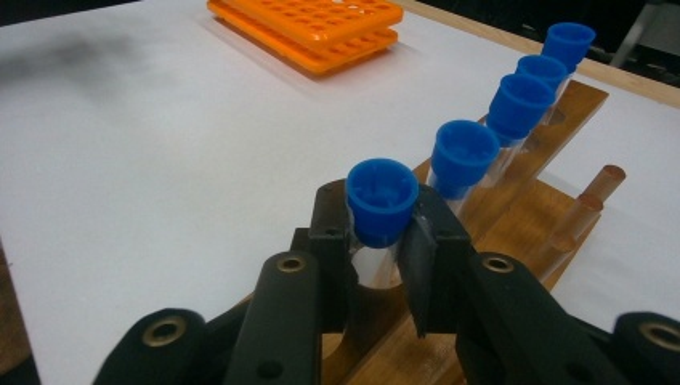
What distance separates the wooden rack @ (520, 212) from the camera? 21.5 centimeters
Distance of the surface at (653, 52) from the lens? 157.4 centimeters
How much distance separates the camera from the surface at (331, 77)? 35.8 centimeters
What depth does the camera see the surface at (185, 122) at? 30.1 centimeters
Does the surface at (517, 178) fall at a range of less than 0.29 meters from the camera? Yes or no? yes
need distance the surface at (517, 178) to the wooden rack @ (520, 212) 9.2 centimeters
